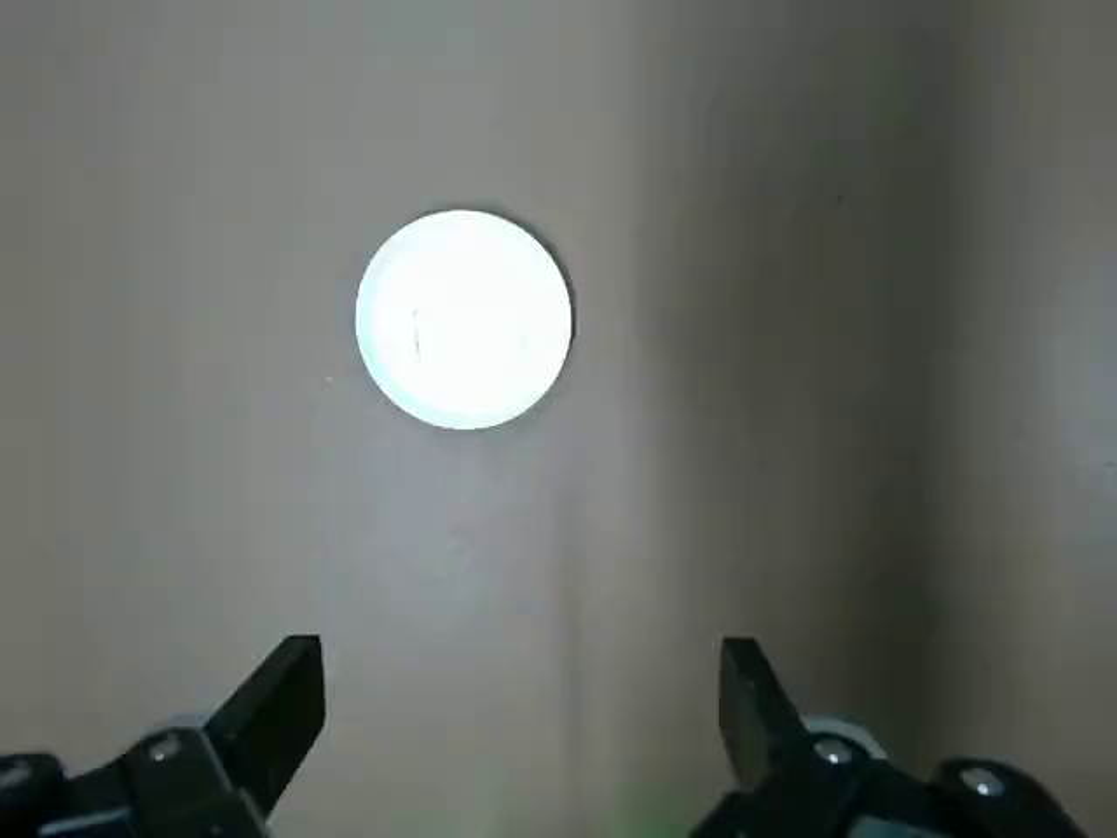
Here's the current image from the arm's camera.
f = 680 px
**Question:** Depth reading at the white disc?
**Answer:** 59.1 centimetres

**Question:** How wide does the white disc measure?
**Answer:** 18.6 centimetres

